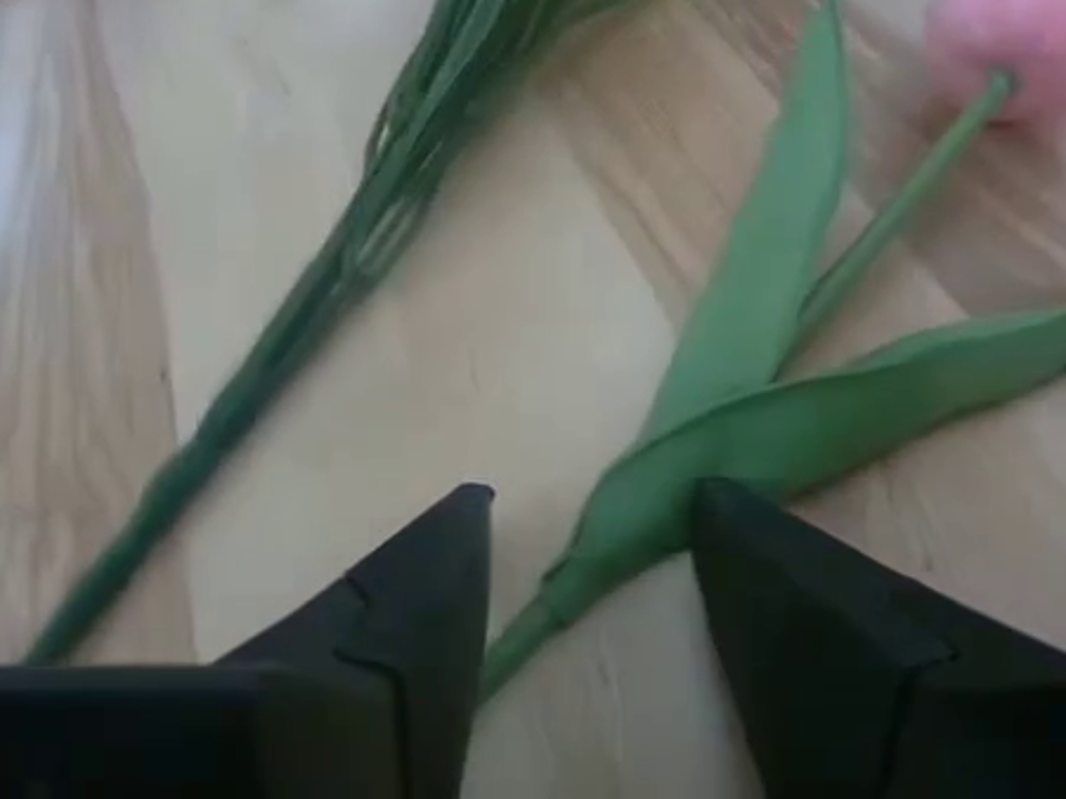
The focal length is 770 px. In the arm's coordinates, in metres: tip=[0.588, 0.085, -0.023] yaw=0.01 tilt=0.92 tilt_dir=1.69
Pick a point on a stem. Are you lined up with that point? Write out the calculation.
Stem: pixel (833, 299)
Going straight down, the gripper lands at: (596, 507)
Gap right in the picture ≈ 0.035 m
Gap up in the picture ≈ 0.027 m
Picture right, in the arm's axes = (cos(yaw), sin(yaw)) = (cos(0.01), sin(0.01)) = (1.000, 0.010)
Picture up, in the arm's axes = (-sin(yaw), cos(yaw)) = (-0.010, 1.000)
Move = gap right * picture right + gap up * picture up = 0.035 * (1.000, 0.010) + 0.027 * (-0.010, 1.000) = (0.035, 0.027) m
New position = tip + move = (0.588, 0.085) + (0.035, 0.027) = (0.623, 0.112) m
Length of the move = sqrt(0.035^2 + 0.027^2) = 0.044 m
Lined up (within 0.02 m)? 0.044 >= 0.02, so no
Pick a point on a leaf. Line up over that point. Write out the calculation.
Leaf: pixel (795, 433)
Going straight down, the gripper lands at: (596, 507)
Gap right in the picture ≈ 0.026 m
Gap up in the picture ≈ 0.004 m
Picture right, in the arm's axes = (cos(yaw), sin(yaw)) = (cos(0.01), sin(0.01)) = (1.000, 0.010)
Picture up, in the arm's axes = (-sin(yaw), cos(yaw)) = (-0.010, 1.000)
Move = gap right * picture right + gap up * picture up = 0.026 * (1.000, 0.010) + 0.004 * (-0.010, 1.000) = (0.026, 0.004) m
New position = tip + move = (0.588, 0.085) + (0.026, 0.004) = (0.614, 0.089) m
Length of the move = sqrt(0.026^2 + 0.004^2) = 0.026 m
Already lined up (within 0.02 m)? 0.026 >= 0.02, so no
